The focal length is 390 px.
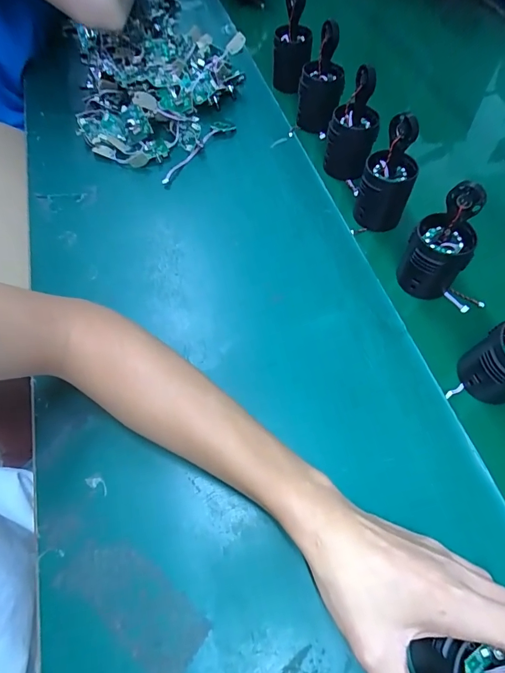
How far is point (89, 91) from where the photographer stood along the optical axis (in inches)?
21.06

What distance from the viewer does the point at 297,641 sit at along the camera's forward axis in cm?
25.9

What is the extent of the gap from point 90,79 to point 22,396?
0.444m

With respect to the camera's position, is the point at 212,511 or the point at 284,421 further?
the point at 284,421

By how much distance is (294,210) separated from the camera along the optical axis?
479 mm

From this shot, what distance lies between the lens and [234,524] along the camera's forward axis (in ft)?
0.966

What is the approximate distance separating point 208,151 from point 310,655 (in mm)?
532

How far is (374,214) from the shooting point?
442mm

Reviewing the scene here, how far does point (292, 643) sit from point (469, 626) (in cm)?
11.5

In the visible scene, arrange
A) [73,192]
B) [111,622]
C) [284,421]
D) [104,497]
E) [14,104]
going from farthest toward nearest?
[14,104] > [73,192] > [284,421] > [104,497] > [111,622]

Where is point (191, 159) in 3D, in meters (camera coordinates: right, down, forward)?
(-0.078, -0.226, 0.497)

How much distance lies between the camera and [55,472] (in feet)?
1.020

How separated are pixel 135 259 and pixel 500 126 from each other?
35.67 inches

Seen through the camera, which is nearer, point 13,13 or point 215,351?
point 215,351

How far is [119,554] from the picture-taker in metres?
0.284

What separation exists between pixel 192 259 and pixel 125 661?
0.339 meters

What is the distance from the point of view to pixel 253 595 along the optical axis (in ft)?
0.894

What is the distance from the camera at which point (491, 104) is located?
0.838 meters

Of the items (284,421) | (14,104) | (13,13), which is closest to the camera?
(284,421)

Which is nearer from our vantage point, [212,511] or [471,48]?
[212,511]

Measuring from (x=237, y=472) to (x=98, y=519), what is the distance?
0.392ft

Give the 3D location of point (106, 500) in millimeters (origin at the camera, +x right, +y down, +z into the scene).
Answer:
(-113, 127, 300)

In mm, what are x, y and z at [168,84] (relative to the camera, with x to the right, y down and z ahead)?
(-109, -325, 504)
